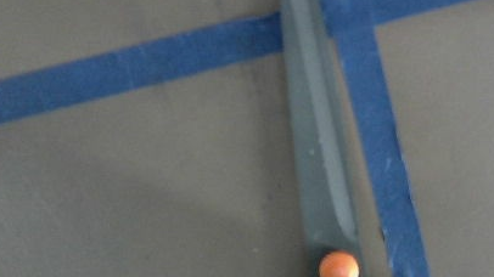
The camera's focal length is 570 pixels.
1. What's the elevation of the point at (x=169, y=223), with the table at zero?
approx. 0.000 m
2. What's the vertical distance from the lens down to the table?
approx. 0.148 m
